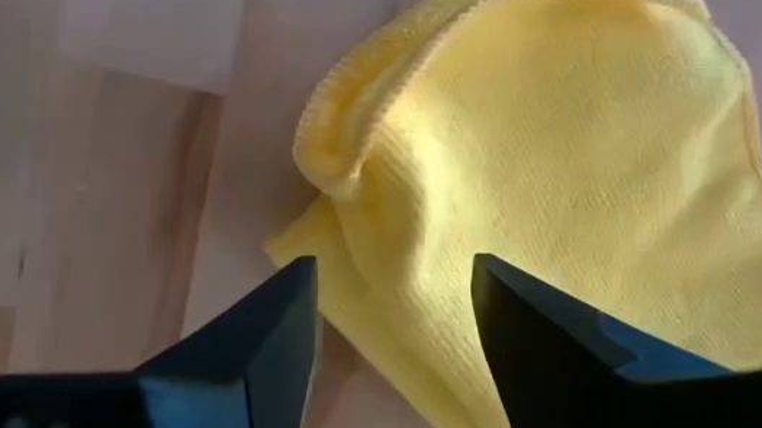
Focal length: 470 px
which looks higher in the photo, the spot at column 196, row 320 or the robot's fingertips The robot's fingertips
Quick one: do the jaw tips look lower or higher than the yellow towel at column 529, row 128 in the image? Lower
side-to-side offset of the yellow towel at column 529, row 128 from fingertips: Right by 50 millimetres
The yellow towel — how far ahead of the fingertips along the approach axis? 63 millimetres
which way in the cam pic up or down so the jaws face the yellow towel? Up
